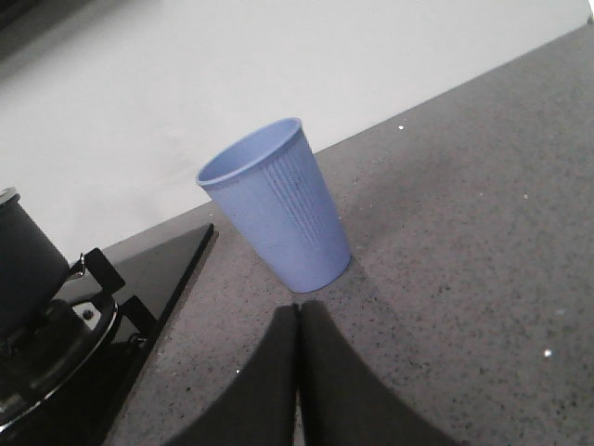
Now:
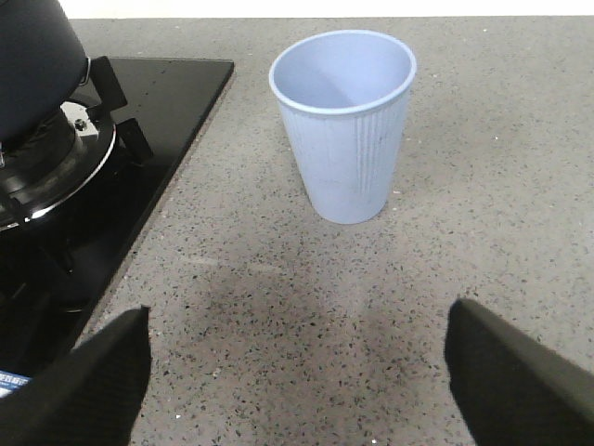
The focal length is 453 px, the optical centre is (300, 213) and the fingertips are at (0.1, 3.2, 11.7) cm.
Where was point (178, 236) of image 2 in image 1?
[172, 363]
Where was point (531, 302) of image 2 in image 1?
[501, 271]
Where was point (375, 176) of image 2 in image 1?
[314, 223]
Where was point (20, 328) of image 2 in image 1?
out of view
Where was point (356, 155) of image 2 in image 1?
[282, 206]
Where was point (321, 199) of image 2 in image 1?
[285, 271]
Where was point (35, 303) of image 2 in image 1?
out of view
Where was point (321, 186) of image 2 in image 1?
[274, 254]
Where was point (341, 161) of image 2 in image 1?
[273, 216]
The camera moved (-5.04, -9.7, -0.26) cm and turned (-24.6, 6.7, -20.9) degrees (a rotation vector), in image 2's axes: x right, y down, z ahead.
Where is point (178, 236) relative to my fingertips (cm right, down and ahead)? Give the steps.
Same point in image 1: (172, 363)
Lens distortion: small
Without the rotation = (172, 363) rotated by (24.6, -6.7, 20.9) degrees = (106, 103)
Disparity in y = 103 - 236 = -133 px
Pixels from centre = 103 - 213 = -110 px
Depth = (focal length · move down - pixels from centre · move ahead) / disparity = (453 · (-9.7) - (-110) · (-0.26)) / (-133) = (-4394.1 - 28.6) / (-133) = -4422.7 / (-133) = 33.3 cm
Right of the camera = (x - centre x) · depth / focal length = (178 - 300) · 33.3 / 453 = -9.0 cm
Down from the camera = (y - centre y) · depth / focal length = (236 - 213) · 33.3 / 453 = 1.7 cm
Offset = (right, down, depth) - fingertips = (-9.0, 1.7, 33.3) - (0.1, 3.2, 11.7) = (-9.1, -1.5, 21.6) cm
Between the fingers? no
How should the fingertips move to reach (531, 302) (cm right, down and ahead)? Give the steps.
Same point in image 1: (501, 271)
Lens distortion: small
Without the rotation = (501, 271) rotated by (24.6, -6.7, 20.9) degrees = (444, 136)
Disparity in y = 136 - 302 = -166 px
Pixels from centre = 136 - 213 = -77 px
Depth = (focal length · move down - pixels from centre · move ahead) / disparity = (453 · (-9.7) - (-77) · (-0.26)) / (-166) = (-4394.1 - 20.02) / (-166) = -4414.12 / (-166) = 26.6 cm
Right of the camera ≈ 13.4 cm
Down from the camera ≈ 5.2 cm
Offset = (right, down, depth) - fingertips = (13.4, 5.2, 26.6) - (0.1, 3.2, 11.7) = (13.3, 2.0, 14.9) cm
Between the fingers? no
